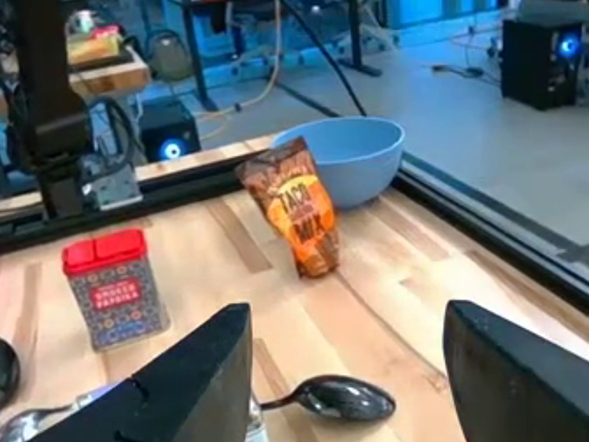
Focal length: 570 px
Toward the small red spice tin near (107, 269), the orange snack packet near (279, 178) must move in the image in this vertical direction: down.
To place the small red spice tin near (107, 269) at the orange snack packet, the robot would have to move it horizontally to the right in the image.
